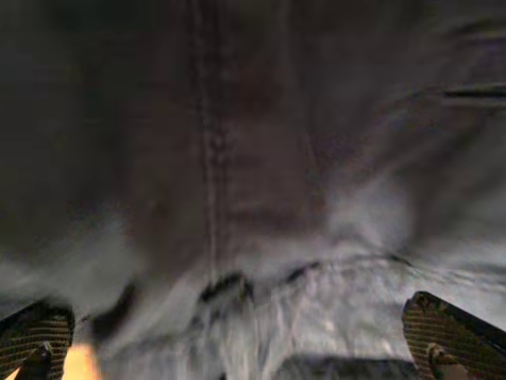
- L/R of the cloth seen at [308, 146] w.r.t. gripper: right
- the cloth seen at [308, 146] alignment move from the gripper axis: right 0.8 inches, up 1.6 inches
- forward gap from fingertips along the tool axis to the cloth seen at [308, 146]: 0.8 inches
